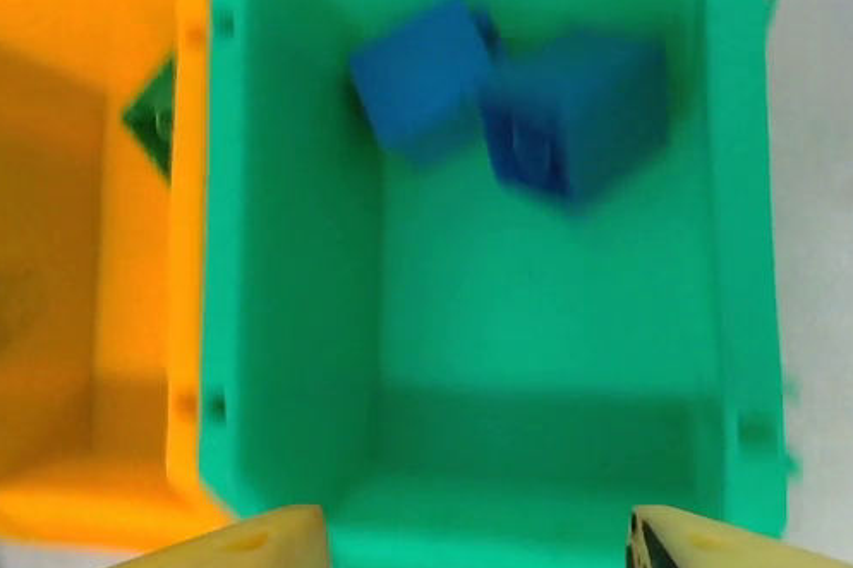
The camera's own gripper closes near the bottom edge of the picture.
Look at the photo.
Q1. To get the tool pointing straight at the blue lego near (574, 112), which way do I go and by how much? Reply in plain English.
A1. Lining the jaws up with the blue lego near (574, 112) requires a translation of 25 mm right and 37 mm up.

Q2. how much do we shift the wrist sideways to center the fingers on the orange bin near (64, 251)
Reply in plain English.
A2. The lateral move that lines the hand up with the orange bin near (64, 251) is 150 mm left.

Q3. Would the gripper still be short of the green bin near (467, 366) after advancing 200 mm in the direction it points?
A3. no

Q4. After going 70 mm forward, am I still short of the orange bin near (64, 251)?
A4. yes

Q5. Would the tool's pointing direction hit within 25 mm of the green bin near (467, 366)?
A5. no

Q6. How much approach distance remains between the fingertips and the blue lego near (574, 112)? Reply in plain English.
A6. Along where the gripper points, the separation between its tips and the blue lego near (574, 112) is 102 mm.

